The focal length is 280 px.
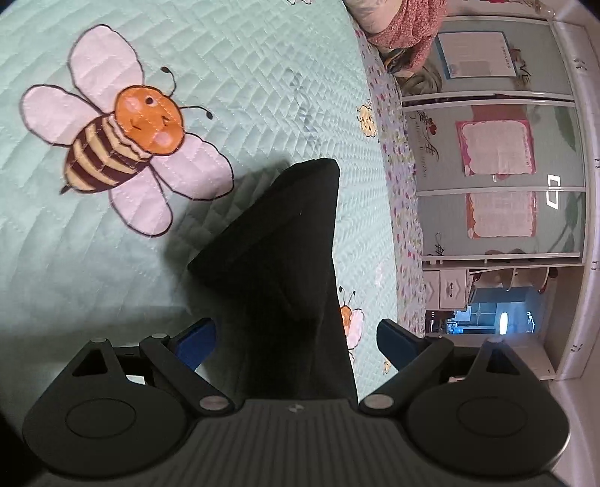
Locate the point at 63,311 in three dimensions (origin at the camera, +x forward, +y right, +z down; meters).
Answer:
(0.092, -0.106, 0.026)

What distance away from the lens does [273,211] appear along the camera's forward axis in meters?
0.171

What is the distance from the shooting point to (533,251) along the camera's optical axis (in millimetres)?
1654

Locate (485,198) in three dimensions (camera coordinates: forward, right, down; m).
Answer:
(1.746, 1.453, -0.428)

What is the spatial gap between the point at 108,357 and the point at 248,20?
300 mm

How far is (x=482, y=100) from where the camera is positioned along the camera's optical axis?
58.56 inches

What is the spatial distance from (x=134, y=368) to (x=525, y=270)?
290.5 cm

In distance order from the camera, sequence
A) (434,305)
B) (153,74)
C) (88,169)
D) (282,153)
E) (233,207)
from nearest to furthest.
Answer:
(88,169), (153,74), (233,207), (282,153), (434,305)

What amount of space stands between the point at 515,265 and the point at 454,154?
1023mm

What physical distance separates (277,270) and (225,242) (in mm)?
34

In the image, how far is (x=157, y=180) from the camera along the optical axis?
142mm

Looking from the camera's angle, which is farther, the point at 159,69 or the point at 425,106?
the point at 425,106

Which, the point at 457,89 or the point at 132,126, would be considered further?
the point at 457,89

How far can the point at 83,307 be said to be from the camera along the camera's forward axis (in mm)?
102

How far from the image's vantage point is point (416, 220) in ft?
3.984

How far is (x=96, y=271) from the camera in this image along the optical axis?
0.110 m

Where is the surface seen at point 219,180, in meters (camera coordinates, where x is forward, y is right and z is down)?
(0.186, -0.053, -0.052)

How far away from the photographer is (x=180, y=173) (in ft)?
0.514

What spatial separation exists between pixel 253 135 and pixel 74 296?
0.593ft

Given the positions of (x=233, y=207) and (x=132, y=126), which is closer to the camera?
(x=132, y=126)

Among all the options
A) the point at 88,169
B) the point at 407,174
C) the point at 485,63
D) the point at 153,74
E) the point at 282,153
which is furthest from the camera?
the point at 485,63

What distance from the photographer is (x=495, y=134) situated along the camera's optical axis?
153.2cm

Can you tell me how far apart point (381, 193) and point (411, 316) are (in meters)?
0.626
